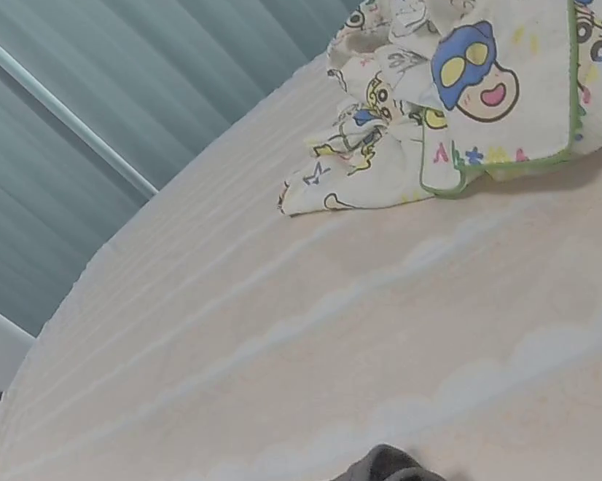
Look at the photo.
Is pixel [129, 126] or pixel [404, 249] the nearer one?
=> Pixel [404, 249].
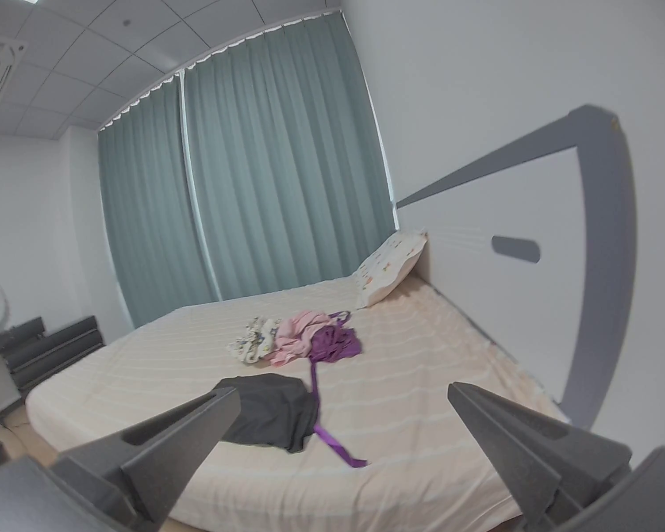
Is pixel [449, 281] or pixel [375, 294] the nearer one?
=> Pixel [449, 281].
